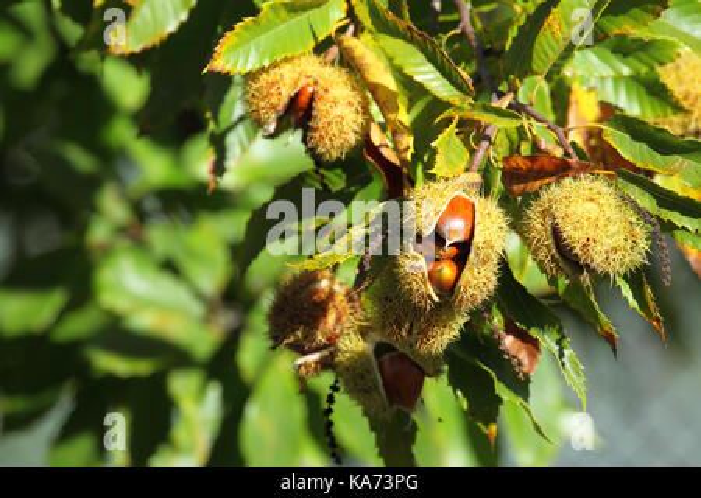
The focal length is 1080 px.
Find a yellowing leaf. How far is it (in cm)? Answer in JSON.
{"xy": [539, 171], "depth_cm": 43.5}
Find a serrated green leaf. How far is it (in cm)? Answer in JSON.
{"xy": [541, 327], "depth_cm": 46.2}
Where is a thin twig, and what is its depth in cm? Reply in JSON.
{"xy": [547, 123], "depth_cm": 45.4}
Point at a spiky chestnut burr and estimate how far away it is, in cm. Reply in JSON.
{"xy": [440, 266], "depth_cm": 42.1}
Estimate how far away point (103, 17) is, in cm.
50.5
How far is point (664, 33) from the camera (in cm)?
51.9
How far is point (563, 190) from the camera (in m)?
0.437
